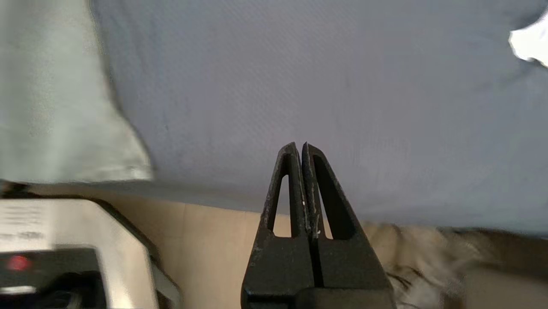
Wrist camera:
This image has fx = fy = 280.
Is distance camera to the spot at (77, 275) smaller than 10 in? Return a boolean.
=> False
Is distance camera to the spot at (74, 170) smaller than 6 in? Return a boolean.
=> False
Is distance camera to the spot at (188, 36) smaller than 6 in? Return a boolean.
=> False
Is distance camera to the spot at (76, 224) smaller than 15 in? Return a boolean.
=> False
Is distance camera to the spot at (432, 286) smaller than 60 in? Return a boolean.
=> True
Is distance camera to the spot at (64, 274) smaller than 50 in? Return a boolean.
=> True
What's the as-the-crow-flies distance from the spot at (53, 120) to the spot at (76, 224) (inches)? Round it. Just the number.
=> 19
